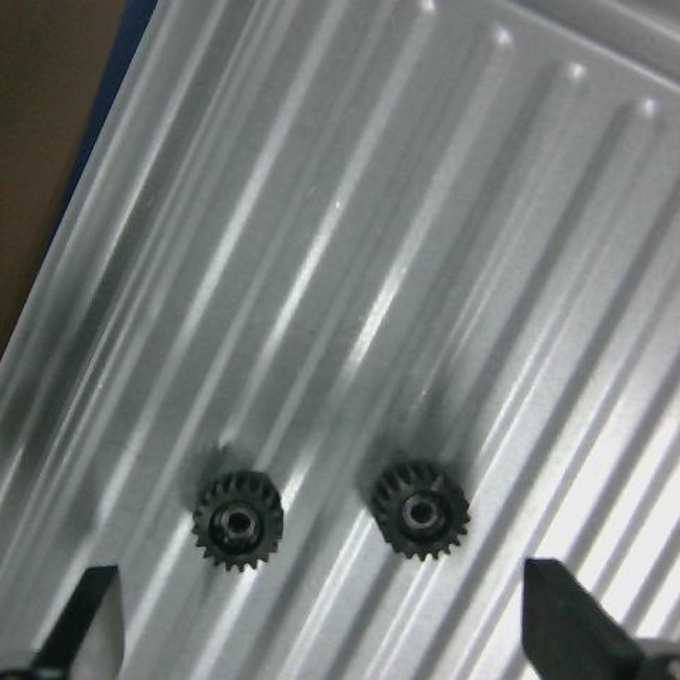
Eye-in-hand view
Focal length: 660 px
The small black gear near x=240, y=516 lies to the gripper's left.
